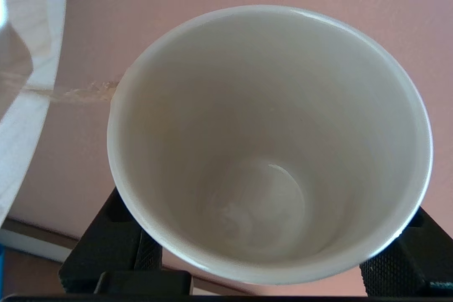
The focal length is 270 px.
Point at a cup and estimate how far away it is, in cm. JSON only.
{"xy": [268, 138], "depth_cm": 12.6}
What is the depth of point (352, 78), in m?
0.08
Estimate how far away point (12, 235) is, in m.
0.45
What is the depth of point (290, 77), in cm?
9.3
